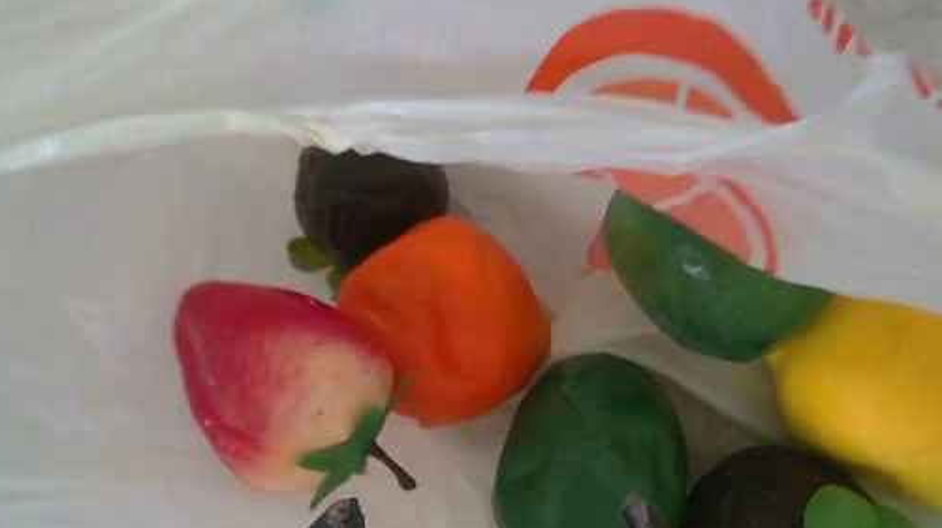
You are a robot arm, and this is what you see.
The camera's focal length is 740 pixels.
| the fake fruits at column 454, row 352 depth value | 0.243 m |
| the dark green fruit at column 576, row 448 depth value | 0.227 m |
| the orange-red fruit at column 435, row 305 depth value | 0.245 m |
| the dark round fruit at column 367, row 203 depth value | 0.276 m |
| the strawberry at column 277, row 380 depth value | 0.223 m |
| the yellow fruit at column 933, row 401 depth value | 0.198 m |
